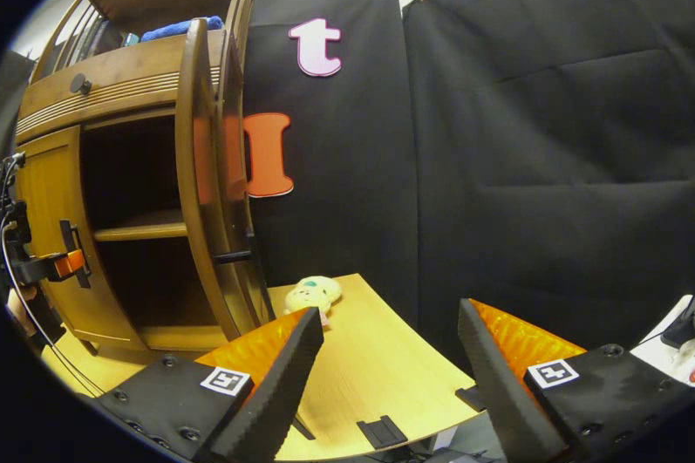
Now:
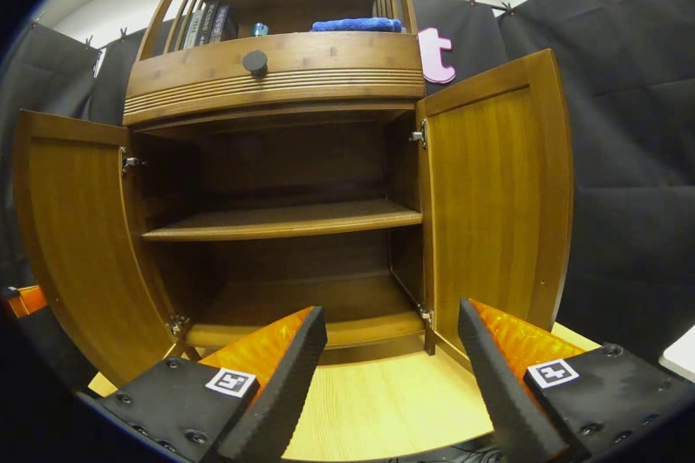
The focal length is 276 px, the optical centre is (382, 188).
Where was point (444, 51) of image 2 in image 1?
[330, 42]
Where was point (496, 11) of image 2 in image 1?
out of view
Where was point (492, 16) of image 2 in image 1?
[397, 3]
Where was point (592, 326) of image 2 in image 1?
hidden
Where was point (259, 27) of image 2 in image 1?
[130, 37]
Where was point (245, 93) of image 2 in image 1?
[77, 114]
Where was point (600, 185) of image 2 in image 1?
[501, 183]
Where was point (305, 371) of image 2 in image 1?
on the gripper
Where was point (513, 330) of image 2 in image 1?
on the gripper
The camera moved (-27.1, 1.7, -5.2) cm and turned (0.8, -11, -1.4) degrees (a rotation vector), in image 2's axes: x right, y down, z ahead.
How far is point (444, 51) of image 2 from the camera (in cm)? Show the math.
Match in image 1: (330, 42)
Lens distortion: too large to triangulate
Depth ≈ 104.4 cm
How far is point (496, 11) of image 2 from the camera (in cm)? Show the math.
Match in image 1: out of view, so can't triangulate
Depth ≈ 113.3 cm
